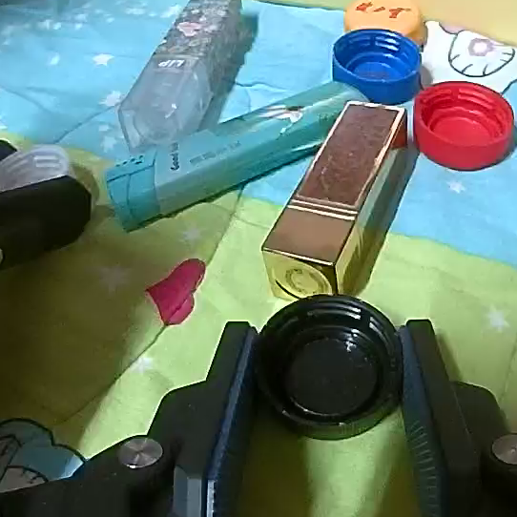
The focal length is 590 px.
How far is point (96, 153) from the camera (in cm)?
18.0
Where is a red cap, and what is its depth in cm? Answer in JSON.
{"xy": [463, 125], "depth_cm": 17.6}
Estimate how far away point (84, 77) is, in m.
0.209
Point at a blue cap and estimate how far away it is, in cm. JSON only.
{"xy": [372, 60], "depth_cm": 20.5}
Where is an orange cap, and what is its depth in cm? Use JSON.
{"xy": [388, 9], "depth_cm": 21.4}
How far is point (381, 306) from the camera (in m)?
0.135
